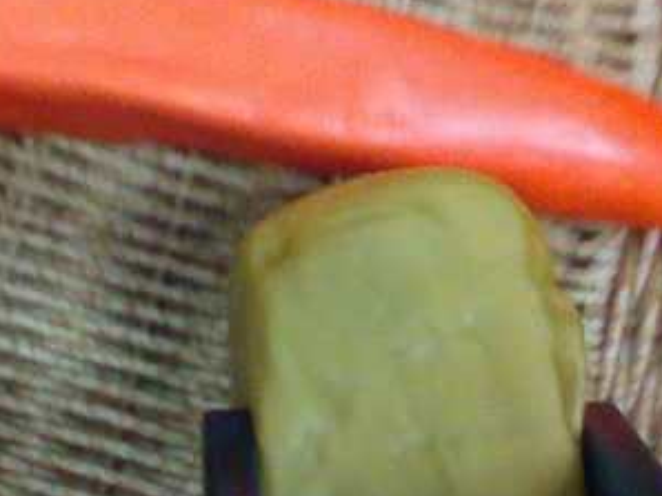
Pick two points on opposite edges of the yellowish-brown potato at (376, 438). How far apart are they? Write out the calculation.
Real size: about 4.5 cm
Edge pixels: (257, 451), (582, 418)
Apparent size = sqrt((582 - 257)^2 + (451 - 418)^2) = 327 px
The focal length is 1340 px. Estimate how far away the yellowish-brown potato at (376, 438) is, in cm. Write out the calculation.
Depth = focal length * real size / apparent size = 1340 * 4.5 / 327 = 18.4 cm
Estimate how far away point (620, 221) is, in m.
0.249
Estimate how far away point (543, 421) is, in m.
0.182
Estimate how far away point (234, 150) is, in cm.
24.8
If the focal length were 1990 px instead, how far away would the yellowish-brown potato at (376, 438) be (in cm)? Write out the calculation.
Depth = focal length * real size / apparent size = 1990 * 4.5 / 327 = 27.4 cm
